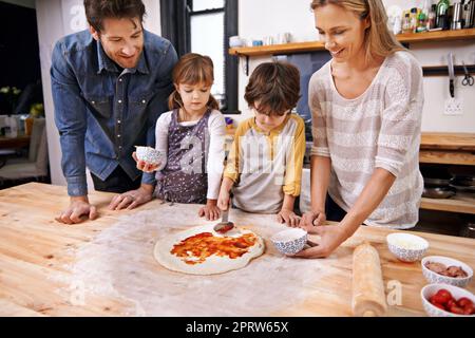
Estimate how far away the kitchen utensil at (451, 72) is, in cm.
255.5
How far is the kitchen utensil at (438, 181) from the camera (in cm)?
240.4
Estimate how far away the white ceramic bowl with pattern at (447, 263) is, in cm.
80.5
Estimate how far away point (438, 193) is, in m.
2.363
